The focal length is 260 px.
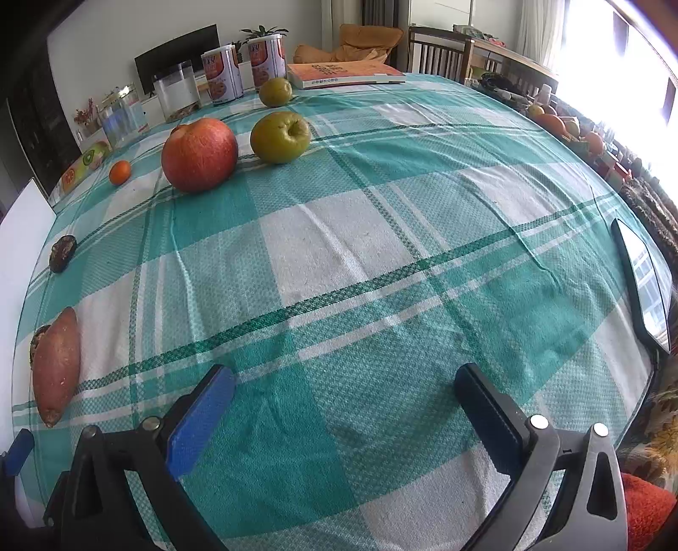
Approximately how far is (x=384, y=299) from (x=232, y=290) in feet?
0.260

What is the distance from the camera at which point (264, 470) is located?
83 millimetres

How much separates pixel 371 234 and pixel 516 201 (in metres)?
0.135

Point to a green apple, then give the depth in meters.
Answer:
(281, 137), 0.170 meters

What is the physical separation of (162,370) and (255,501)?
0.077 meters

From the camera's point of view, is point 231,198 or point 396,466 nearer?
point 396,466

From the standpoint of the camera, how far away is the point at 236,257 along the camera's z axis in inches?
5.59

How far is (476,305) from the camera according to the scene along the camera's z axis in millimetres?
122

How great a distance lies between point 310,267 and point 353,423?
3.16 inches

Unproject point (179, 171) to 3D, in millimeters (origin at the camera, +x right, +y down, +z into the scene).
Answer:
(-123, -89, 152)

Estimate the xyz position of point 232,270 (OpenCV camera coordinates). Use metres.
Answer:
(-0.062, -0.012, 0.137)

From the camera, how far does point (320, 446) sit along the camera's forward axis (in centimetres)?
9.1

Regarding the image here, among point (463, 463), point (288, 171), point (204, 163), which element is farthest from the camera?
point (288, 171)

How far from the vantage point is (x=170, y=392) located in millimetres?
98

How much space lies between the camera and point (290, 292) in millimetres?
128

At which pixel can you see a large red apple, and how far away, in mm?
(199, 155), 150 mm

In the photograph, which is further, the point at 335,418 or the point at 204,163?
the point at 204,163

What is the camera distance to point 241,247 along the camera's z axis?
14.6 cm

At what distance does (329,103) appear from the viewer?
0.283 meters

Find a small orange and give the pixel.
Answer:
[120,173]
